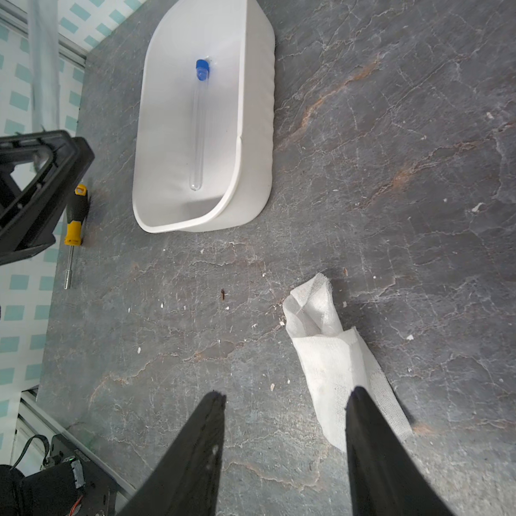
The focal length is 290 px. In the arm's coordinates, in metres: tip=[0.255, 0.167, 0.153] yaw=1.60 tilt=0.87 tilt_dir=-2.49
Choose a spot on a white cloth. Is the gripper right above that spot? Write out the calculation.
White cloth: pixel (337, 360)
Spot straight below the gripper: (393, 361)
Error right in the picture ≈ -0.027 m
Error up in the picture ≈ 0.002 m
Picture right, in the arm's axes = (cos(yaw), sin(yaw)) = (cos(1.60), sin(1.60)) = (-0.029, 1.000)
Picture up, in the arm's axes = (-sin(yaw), cos(yaw)) = (-1.000, -0.029)
Move = error right × picture right + error up × picture up = -0.027 × (-0.029, 1.000) + 0.002 × (-1.000, -0.029) = (-0.001, -0.027) m
New position = tip + move = (0.255, 0.167) + (-0.001, -0.027) = (0.254, 0.140) m
Distance to move = √((-0.001)² + (-0.027)²) = 0.027 m
Lined up (within 0.02 m)? 0.027 ≥ 0.02, so no
